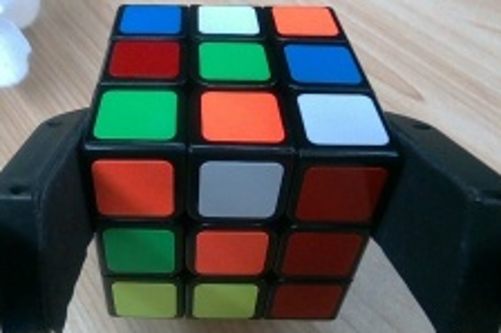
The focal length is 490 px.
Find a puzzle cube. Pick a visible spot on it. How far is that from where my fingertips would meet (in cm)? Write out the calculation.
Where the fingertips would meet: at (221, 153), depth ~ 11.2 cm
Puzzle cube: at (240, 153), depth ~ 7.6 cm
Forward = object depth - fingertip depth = 7.6 - 11.2 = -3.6 cm
Right of the fingertips ~ 0.0 cm
Down from the fingertips ~ -0.2 cm
Total distance = sqrt(forward**2 + right**2 + down**2) = sqrt((-3.6)**2 + 0.0**2 + (-0.2)**2) = 3.6 cm
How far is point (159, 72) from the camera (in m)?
0.092
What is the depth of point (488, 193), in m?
0.063
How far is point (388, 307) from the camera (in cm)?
13.9
